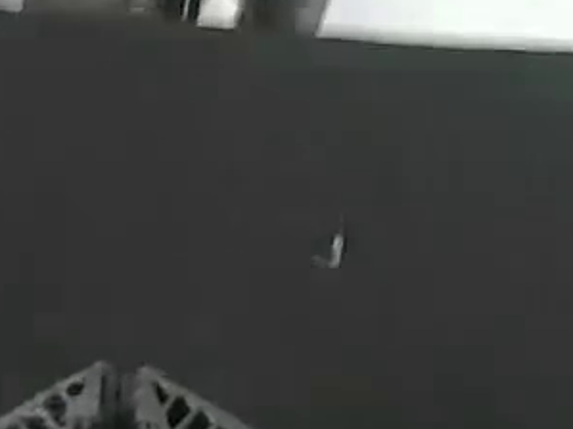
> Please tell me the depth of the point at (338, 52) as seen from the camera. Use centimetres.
~54.9 cm
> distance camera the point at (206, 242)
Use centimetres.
~44.0 cm
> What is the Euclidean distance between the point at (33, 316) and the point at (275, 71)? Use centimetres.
~22.1 cm
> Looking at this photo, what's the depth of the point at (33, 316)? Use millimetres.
~390 mm
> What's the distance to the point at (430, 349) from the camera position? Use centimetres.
~43.5 cm
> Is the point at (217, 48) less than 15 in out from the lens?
no
